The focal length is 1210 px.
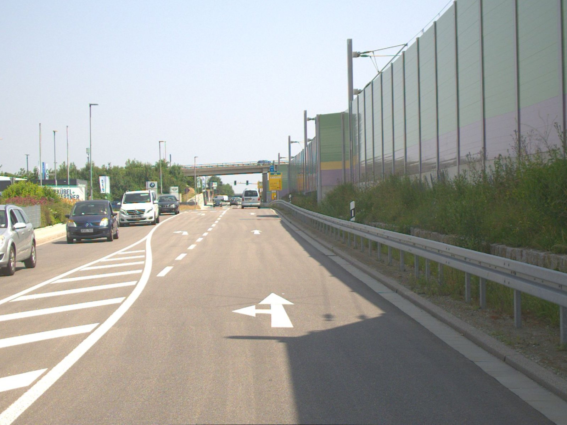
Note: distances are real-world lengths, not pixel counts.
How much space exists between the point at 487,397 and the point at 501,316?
5.52 m

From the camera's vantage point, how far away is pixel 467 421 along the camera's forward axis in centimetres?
826

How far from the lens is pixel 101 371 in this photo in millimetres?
10460

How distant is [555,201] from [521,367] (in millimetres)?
8356

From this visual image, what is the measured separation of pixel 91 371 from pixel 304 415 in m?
2.67

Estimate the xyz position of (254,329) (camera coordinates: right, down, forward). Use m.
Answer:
(-0.32, 1.32, 13.84)

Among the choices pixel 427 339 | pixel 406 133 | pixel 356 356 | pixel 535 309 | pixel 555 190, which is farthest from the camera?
pixel 406 133

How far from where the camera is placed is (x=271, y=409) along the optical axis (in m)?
8.75

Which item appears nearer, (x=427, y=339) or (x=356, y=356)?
(x=356, y=356)

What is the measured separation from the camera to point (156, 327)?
13833mm

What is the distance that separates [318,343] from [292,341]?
29 cm

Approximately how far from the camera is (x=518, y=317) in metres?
14.5

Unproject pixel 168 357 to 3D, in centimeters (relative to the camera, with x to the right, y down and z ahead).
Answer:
(-107, 134, 1130)

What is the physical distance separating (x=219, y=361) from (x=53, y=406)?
2.63 m

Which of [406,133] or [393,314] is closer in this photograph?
[393,314]

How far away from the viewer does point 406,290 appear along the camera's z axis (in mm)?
19415

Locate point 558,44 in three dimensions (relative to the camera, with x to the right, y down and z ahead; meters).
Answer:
(5.34, -3.25, 23.70)

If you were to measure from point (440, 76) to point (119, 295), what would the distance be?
2299cm

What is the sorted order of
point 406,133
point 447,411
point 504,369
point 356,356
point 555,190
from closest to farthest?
point 447,411 < point 504,369 < point 356,356 < point 555,190 < point 406,133

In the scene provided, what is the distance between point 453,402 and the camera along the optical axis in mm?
9084

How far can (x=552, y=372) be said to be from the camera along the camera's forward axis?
1018cm

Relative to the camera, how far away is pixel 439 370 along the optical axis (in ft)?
35.0
